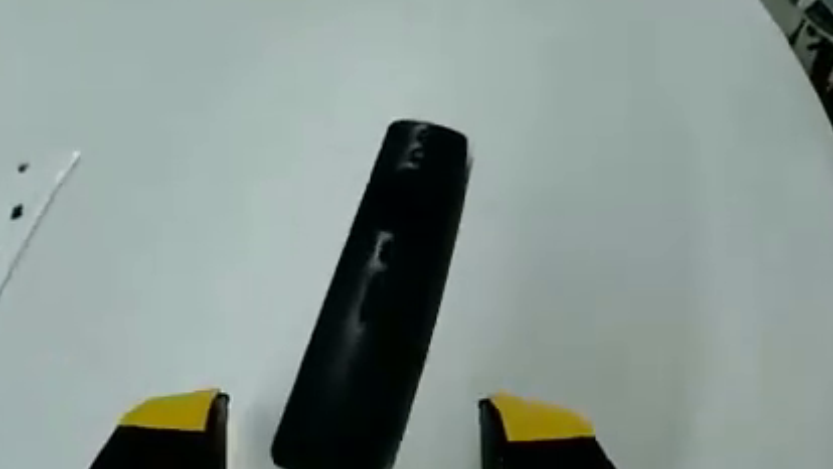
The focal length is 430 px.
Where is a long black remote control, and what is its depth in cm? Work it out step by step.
Position in the image: (379, 302)
Edge pixels: (330, 286), (436, 324)
Apparent span = sqrt((436 - 330)^2 + (324 - 286)^2) = 113 px
Actual span ≈ 4.1 cm
Distance = focal length * actual span / apparent span = 430 * 4.1 / 113 = 15.6 cm
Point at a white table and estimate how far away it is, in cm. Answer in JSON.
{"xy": [640, 131], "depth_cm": 20.0}
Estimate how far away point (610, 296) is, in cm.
15.4
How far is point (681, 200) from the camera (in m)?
0.18
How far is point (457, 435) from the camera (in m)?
0.13
